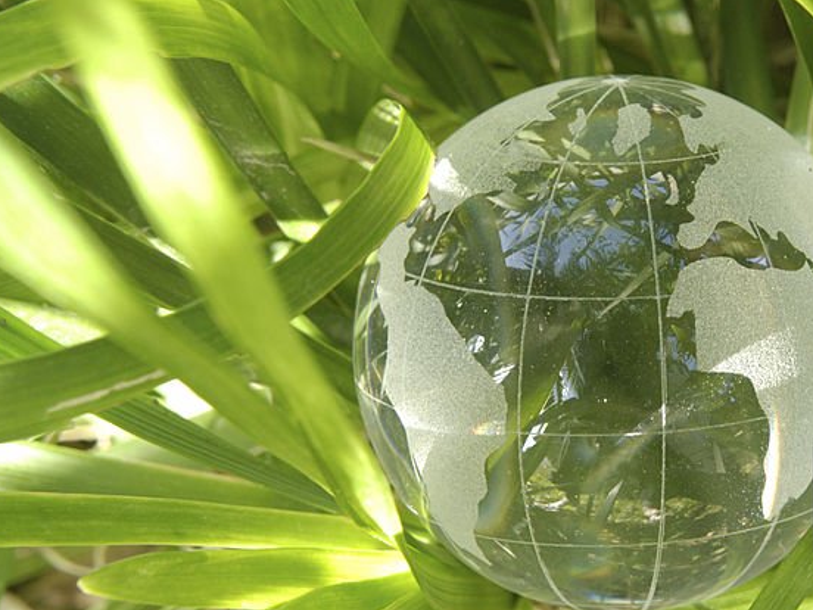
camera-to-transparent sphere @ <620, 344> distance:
20 cm
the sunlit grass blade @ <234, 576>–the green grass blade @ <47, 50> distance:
7 cm
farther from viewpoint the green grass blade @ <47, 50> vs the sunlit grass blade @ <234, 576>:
the sunlit grass blade
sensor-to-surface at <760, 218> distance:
21 cm
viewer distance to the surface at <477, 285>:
21 cm
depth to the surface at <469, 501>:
21 cm
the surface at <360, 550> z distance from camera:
25 cm
